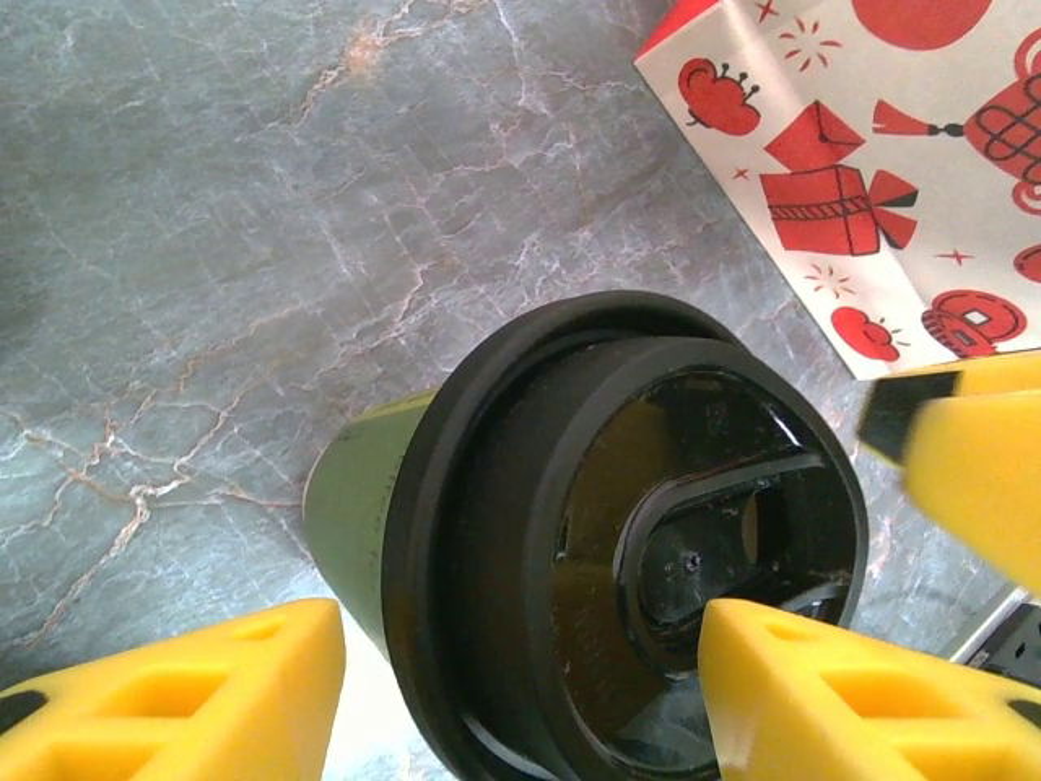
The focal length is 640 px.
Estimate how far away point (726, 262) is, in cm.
29.8
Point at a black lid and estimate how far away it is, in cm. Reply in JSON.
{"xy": [627, 484], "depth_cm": 9.9}
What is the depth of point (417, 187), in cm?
21.6
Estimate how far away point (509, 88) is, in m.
0.237
